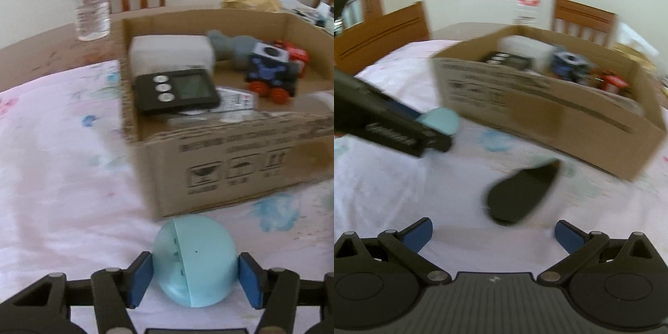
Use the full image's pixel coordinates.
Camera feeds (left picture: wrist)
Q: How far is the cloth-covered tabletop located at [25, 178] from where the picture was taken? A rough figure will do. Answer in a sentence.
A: I'd estimate 21 cm.
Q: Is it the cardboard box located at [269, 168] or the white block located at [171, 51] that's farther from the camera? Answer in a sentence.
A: My answer is the white block.
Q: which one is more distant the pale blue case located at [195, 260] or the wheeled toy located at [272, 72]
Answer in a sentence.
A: I'd go with the wheeled toy.
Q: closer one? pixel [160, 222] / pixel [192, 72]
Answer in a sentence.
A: It's pixel [160, 222].
